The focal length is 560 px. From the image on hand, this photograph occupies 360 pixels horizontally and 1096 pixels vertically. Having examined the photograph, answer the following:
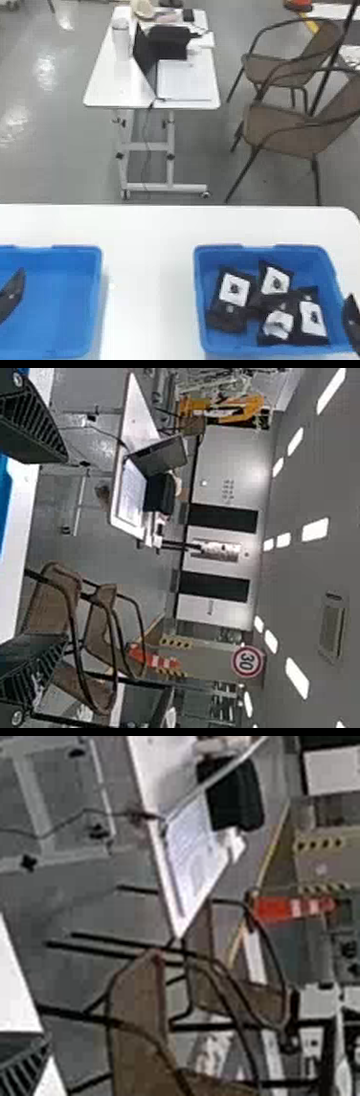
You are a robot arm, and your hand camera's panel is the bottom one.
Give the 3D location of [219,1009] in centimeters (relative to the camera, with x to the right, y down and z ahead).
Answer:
(16.9, 38.0, 233.9)

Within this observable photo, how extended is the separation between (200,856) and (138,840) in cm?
20.8

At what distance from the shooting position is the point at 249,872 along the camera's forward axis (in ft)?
18.89

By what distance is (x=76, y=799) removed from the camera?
232.4cm

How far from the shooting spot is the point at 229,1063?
4.28m

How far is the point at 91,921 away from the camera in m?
2.45

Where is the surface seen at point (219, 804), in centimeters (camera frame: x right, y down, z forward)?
(11.3, -31.4, 155.7)

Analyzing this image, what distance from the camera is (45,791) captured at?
2119 millimetres

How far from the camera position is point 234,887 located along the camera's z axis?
202.50 inches

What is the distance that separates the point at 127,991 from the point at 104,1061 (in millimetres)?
897

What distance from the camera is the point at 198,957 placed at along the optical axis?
6.906 feet

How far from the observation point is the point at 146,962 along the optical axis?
1.83 meters

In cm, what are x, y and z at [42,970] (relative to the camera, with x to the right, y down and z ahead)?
(-47.2, 18.7, 208.8)

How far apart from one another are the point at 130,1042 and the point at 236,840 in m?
0.73

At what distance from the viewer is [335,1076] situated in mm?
2038
